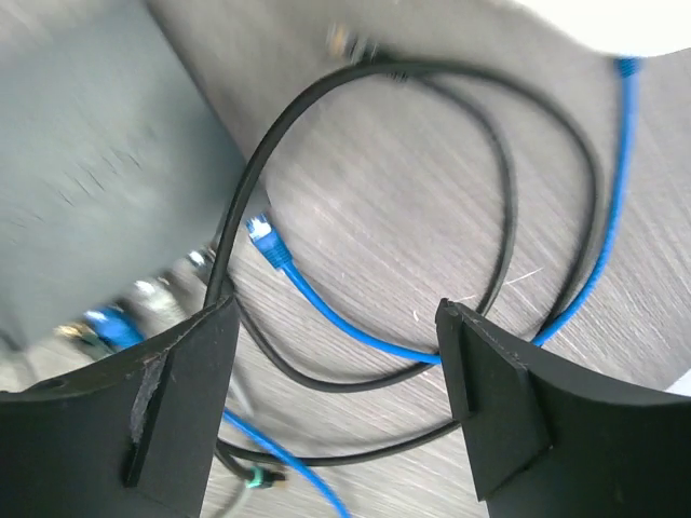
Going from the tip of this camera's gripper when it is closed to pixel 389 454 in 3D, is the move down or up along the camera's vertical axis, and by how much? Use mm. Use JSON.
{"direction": "down", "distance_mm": 134}

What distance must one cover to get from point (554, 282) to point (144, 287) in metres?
0.266

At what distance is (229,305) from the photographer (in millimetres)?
137

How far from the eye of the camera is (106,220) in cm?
18.3

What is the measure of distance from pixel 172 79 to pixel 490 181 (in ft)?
0.589

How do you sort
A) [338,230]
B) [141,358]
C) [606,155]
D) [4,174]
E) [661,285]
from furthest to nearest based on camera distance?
[661,285] → [606,155] → [338,230] → [4,174] → [141,358]

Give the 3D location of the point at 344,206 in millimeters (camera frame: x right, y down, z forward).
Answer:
(-1, -29, 235)

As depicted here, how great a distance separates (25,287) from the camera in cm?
18.5

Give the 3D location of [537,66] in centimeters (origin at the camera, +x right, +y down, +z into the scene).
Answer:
(10.4, -10.6, 23.0)

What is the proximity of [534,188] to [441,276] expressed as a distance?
80 millimetres

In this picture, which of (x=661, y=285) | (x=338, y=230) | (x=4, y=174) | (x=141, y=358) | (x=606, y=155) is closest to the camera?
(x=141, y=358)

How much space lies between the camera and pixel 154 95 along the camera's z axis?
17.0cm

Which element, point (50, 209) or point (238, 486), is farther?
point (238, 486)

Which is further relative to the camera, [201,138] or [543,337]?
[543,337]

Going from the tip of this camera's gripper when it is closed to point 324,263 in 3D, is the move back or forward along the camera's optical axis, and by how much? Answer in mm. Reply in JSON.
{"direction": "forward", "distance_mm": 98}

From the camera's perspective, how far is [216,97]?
196 mm

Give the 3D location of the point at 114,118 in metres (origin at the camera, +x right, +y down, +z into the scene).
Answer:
(-0.094, -0.057, 0.169)

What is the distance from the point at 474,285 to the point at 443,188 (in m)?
0.075

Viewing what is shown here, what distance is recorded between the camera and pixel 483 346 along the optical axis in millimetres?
104

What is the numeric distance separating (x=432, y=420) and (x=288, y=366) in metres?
0.136

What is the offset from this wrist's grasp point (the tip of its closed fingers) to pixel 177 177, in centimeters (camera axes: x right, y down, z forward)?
(-7.1, -5.4, 3.5)

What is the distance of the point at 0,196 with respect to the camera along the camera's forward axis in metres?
0.169

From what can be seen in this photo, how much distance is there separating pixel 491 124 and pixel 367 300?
12.6 cm

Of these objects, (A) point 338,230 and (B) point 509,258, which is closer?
(A) point 338,230

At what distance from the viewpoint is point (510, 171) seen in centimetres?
25.3

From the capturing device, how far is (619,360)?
1.186 ft

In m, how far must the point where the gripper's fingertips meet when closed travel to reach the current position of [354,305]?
0.116
